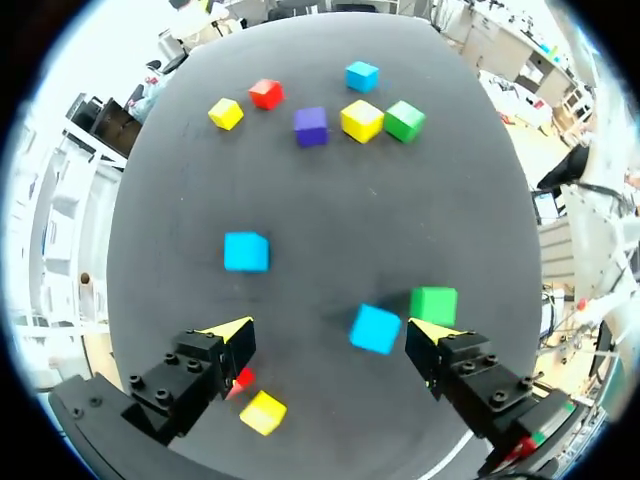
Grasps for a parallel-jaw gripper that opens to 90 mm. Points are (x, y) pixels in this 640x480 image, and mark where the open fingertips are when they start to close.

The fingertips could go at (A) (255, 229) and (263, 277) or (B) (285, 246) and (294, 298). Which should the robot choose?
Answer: A

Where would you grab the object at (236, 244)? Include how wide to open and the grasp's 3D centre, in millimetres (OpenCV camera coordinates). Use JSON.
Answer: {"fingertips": [[251, 217], [251, 292]], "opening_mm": 72, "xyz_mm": [-75, 9, 190]}

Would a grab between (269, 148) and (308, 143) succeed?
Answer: No

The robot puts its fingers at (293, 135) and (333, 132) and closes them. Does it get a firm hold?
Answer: Yes

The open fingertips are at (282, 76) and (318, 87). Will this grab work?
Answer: No

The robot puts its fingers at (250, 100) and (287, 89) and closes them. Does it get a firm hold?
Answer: Yes

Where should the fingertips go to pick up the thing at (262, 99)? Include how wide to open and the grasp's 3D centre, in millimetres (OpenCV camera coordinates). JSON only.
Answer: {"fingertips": [[254, 111], [282, 87]], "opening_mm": 55, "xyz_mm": [-81, -195, 224]}

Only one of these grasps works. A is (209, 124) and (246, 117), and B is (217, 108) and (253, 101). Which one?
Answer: A

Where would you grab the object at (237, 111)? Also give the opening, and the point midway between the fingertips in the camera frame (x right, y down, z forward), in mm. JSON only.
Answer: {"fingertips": [[215, 136], [244, 102]], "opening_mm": 66, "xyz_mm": [-134, -170, 224]}

